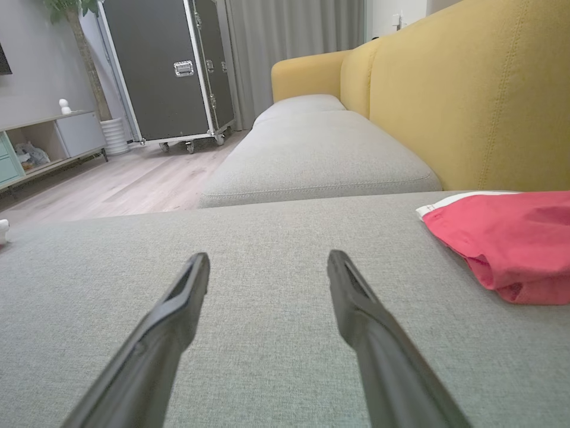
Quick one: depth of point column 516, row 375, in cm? 18.0 centimeters.
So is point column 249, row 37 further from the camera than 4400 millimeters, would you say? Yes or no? No.
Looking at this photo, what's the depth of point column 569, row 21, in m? 0.469 meters.
